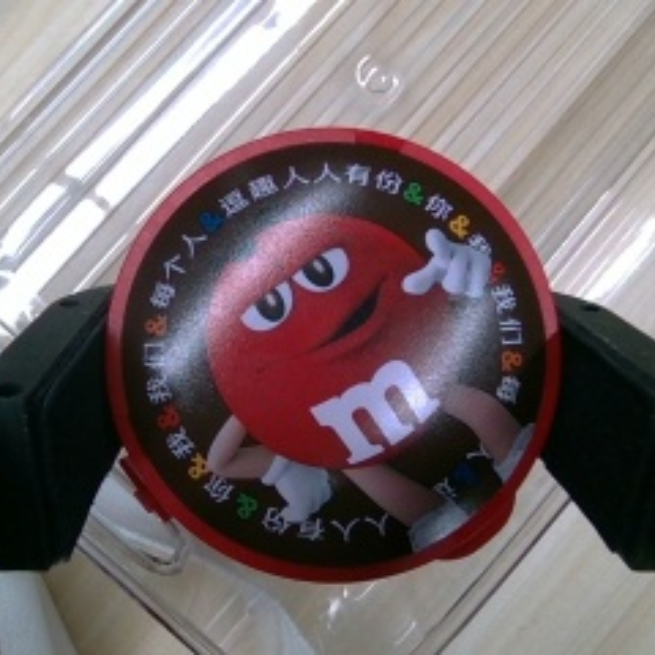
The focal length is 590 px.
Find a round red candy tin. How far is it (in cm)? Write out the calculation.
Position in the image: (334, 375)
Edge pixels: (107, 354), (558, 354)
Apparent span = 558 - 107 = 451 px
Real span: about 5.8 cm
Depth = focal length * real span / apparent span = 590 * 5.8 / 451 = 7.6 cm
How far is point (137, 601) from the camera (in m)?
0.166
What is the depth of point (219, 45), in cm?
18.0
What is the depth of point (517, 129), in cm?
17.9
